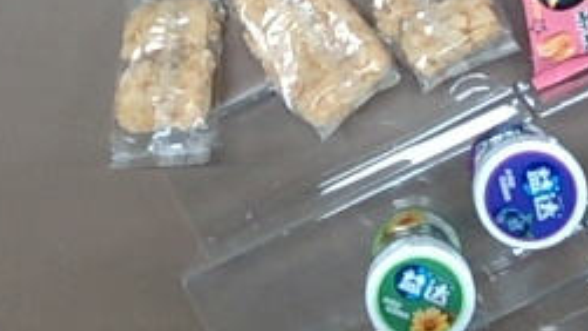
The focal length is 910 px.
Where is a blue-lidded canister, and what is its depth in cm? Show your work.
Position in the image: (530, 193)
Edges: (499, 132), (556, 246)
Apparent size = √((556 − 499)² + (246 − 132)²) = 127 px
Real size ≈ 6.2 cm
Depth = focal length × real size ÷ apparent size = 910 × 6.2 ÷ 127 = 44.4 cm
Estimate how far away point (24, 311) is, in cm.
64.0
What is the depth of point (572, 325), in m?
0.474
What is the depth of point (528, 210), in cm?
44.4
